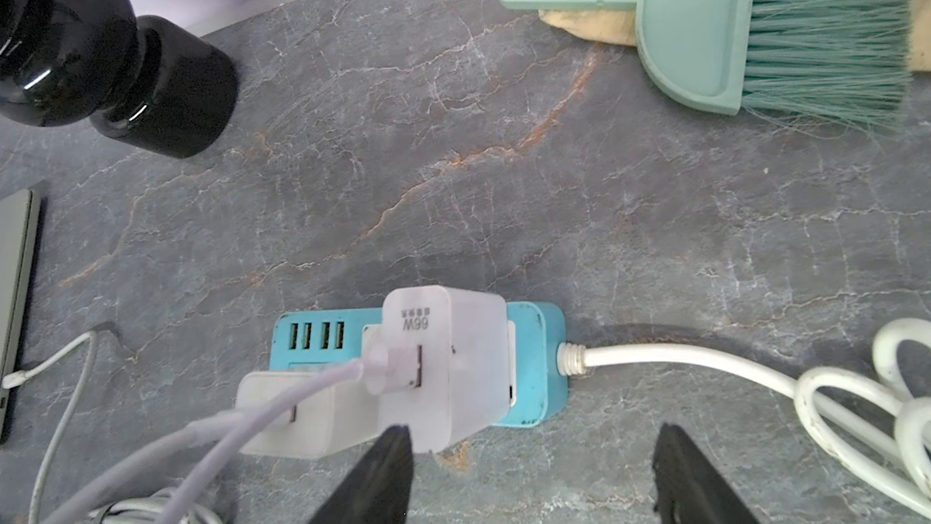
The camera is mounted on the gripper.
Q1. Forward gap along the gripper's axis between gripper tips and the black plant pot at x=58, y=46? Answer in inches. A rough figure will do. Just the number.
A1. 8

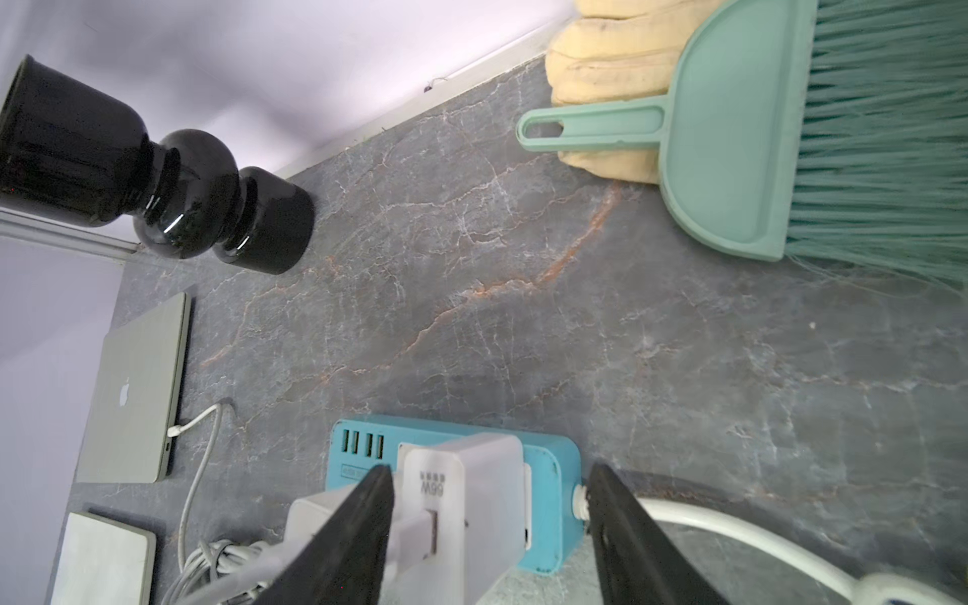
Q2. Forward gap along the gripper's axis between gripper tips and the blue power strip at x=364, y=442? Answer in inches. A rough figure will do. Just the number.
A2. 3

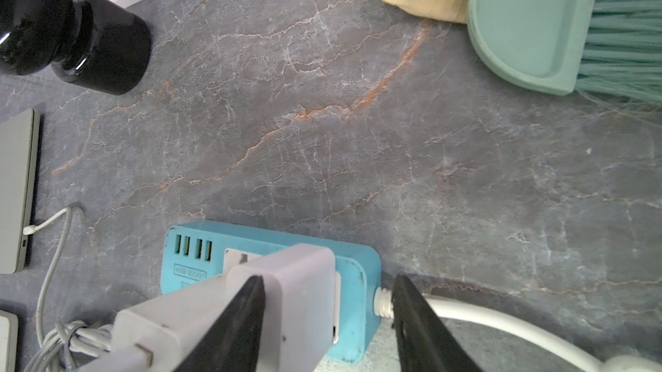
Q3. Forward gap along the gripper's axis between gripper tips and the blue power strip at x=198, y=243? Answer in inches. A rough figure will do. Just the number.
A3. 3

